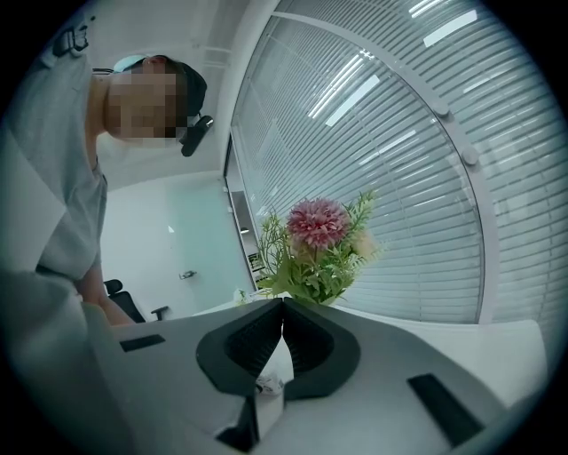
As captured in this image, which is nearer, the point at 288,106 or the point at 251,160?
the point at 288,106

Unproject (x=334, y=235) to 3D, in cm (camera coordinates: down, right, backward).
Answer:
(0.7, 4.8, -12.7)

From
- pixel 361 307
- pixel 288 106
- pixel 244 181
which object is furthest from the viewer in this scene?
pixel 244 181

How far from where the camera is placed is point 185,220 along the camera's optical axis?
1565mm

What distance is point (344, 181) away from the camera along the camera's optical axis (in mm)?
373

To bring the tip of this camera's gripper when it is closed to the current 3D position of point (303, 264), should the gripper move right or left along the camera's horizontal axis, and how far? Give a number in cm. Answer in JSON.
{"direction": "right", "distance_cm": 2.7}

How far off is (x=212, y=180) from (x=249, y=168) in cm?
125.9

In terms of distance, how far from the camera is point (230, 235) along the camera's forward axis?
70.75 inches

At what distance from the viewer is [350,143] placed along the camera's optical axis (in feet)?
1.063

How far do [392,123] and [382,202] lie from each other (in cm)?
19.4

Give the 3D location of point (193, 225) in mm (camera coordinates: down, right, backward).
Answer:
(-47, -1245, -1598)

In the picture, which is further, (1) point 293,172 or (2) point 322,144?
(1) point 293,172

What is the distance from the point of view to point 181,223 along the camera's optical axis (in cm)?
153.1

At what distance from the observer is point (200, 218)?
65.25 inches

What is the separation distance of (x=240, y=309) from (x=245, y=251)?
1872mm

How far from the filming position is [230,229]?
71.64 inches

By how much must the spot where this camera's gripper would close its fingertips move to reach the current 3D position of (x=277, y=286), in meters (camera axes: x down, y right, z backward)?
(0.013, -0.002, -0.039)

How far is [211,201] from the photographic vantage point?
177.7 cm

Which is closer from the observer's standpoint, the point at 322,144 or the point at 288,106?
the point at 322,144

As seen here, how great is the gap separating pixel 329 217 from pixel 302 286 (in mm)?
80

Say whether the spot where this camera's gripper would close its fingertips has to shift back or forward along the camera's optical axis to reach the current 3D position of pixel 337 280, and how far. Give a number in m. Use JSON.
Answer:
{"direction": "forward", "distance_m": 0.029}

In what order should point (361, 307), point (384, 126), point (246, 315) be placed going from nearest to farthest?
point (246, 315)
point (384, 126)
point (361, 307)

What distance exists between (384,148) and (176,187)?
7.513 feet

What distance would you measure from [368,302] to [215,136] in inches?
118.82

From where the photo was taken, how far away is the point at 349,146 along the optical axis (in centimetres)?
32.9

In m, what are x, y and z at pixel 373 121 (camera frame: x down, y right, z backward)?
(-0.272, 0.222, -0.249)

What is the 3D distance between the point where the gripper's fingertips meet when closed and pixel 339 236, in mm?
79
